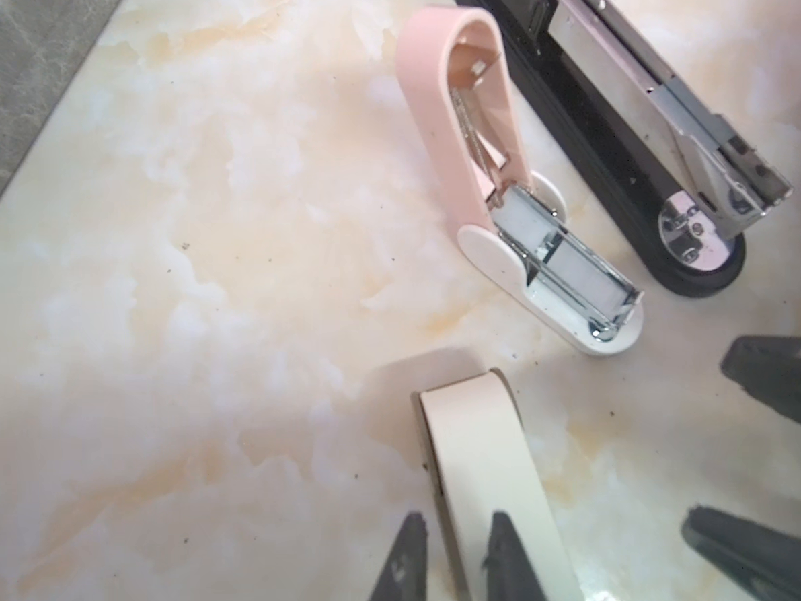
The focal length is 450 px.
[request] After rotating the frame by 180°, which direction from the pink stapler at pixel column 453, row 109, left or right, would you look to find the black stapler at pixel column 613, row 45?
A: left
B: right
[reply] A
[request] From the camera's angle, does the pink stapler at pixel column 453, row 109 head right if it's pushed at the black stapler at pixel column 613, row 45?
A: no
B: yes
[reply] B
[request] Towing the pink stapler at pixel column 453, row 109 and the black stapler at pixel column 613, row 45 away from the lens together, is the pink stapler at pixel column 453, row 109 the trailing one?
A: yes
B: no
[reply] A
